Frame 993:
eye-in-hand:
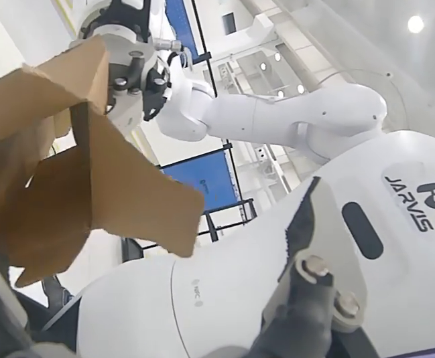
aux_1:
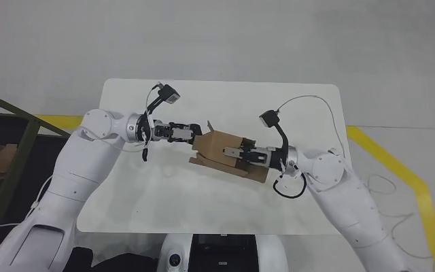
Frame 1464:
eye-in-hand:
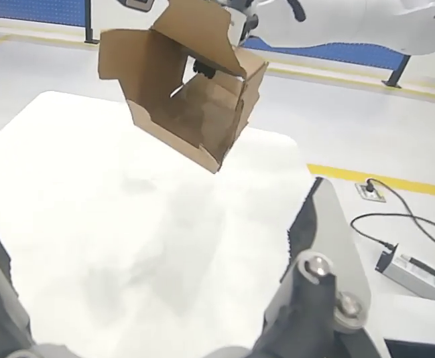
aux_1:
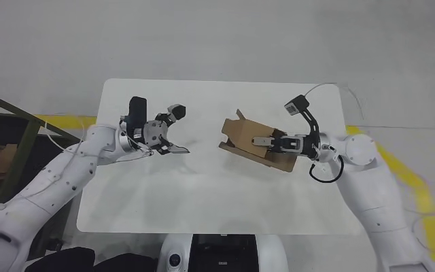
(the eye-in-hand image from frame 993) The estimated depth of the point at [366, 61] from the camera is 5.1 m.
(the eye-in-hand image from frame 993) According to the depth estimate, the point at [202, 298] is 0.5 m from the camera.
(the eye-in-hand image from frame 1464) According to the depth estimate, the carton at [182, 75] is 0.3 m from the camera.
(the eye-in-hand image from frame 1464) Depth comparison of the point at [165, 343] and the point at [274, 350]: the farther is the point at [165, 343].
